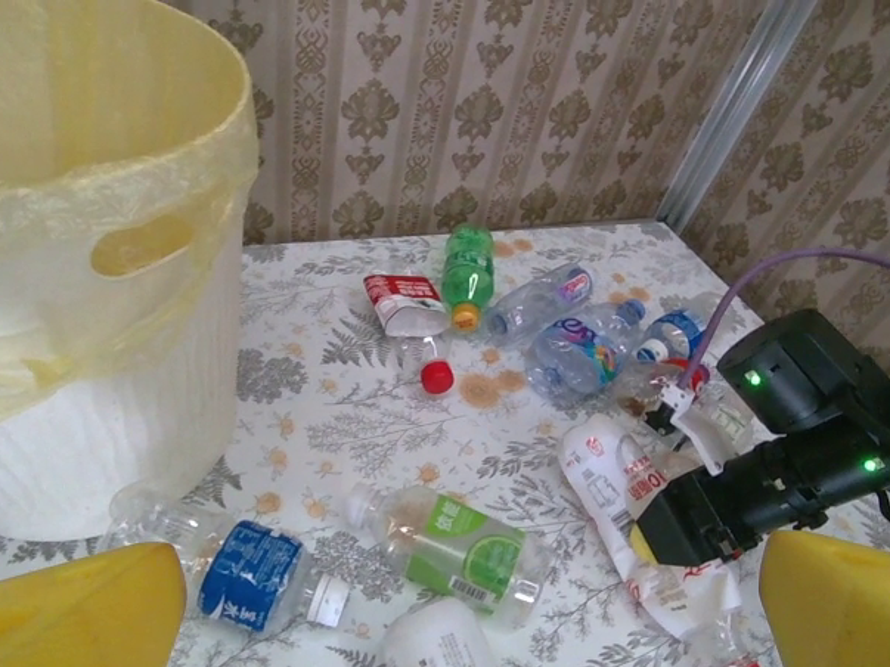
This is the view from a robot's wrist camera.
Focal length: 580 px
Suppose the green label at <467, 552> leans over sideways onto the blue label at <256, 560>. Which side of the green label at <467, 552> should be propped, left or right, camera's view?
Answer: Left
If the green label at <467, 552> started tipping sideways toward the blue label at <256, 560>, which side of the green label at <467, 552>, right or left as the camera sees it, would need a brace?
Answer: Left
